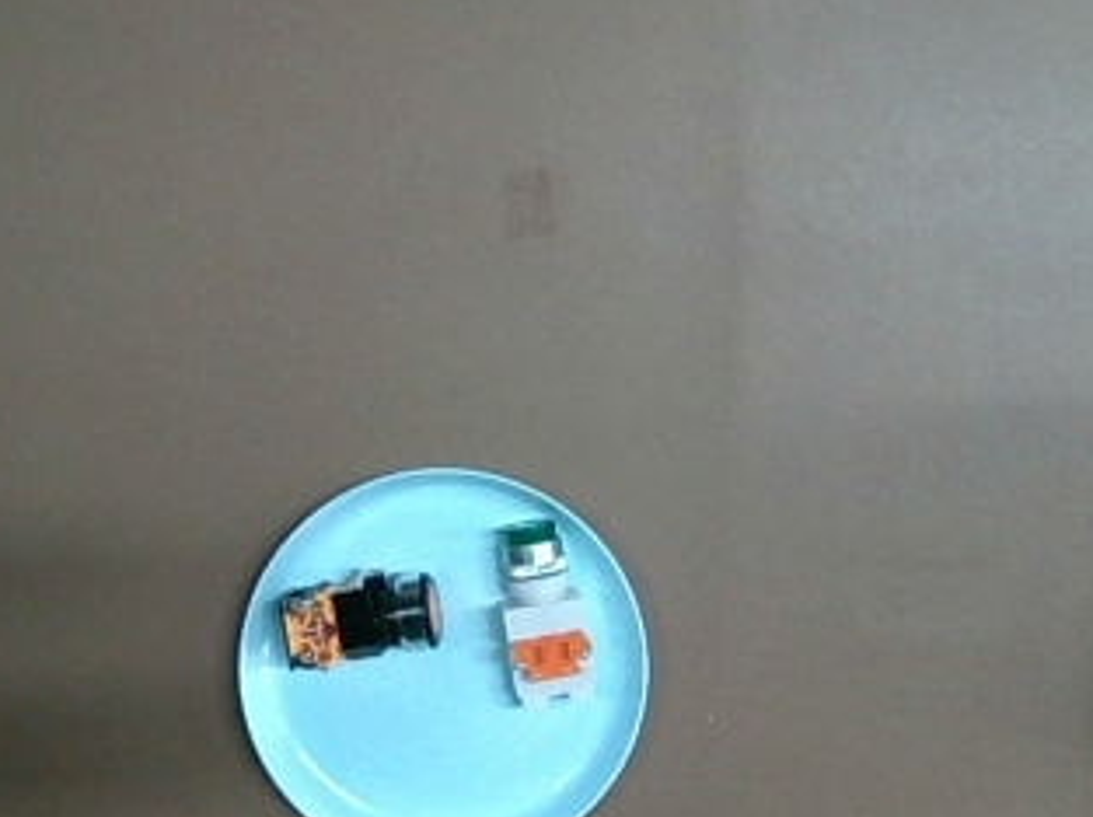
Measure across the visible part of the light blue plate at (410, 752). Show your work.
Physical span ~ 18.5 cm
Edge pixels: (239, 668), (647, 668)
Span in pixels = 647 - 239 = 408 px
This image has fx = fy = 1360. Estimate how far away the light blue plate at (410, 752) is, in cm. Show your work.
Distance from the camera = focal length * physical span / span in pixels = 1360 * 18.5 / 408 = 61.7 cm
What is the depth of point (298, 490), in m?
0.619
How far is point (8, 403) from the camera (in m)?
0.615
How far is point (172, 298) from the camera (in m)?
0.612
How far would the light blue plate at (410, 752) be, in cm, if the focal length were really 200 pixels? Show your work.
Distance from the camera = focal length * physical span / span in pixels = 200 * 18.5 / 408 = 9.1 cm
